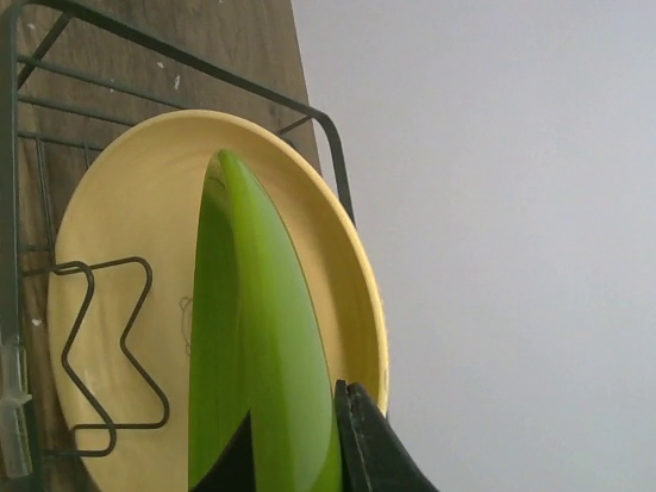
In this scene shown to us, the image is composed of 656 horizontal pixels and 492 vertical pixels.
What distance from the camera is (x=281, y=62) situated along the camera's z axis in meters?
0.548

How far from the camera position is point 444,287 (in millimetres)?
528

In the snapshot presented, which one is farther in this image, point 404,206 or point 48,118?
point 404,206

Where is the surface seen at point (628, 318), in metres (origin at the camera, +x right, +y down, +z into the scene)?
(0.283, 0.068, 0.449)

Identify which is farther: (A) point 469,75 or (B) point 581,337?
(A) point 469,75

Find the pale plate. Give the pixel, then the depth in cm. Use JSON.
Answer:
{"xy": [130, 230], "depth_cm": 22.5}

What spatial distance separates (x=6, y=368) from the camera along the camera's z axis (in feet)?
0.468

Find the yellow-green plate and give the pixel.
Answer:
(255, 313)

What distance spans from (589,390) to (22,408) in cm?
49.0

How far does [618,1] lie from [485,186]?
0.664ft

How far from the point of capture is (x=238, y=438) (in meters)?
0.067

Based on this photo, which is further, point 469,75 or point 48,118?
point 469,75

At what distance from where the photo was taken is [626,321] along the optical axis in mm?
449

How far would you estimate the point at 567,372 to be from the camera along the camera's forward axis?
0.476 meters

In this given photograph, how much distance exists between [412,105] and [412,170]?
0.074 meters

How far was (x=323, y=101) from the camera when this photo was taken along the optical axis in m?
0.585

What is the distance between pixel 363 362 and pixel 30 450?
0.361ft

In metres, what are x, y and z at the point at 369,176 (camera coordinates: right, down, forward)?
(0.050, -0.083, 0.563)

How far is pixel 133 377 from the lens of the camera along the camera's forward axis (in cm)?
22.4
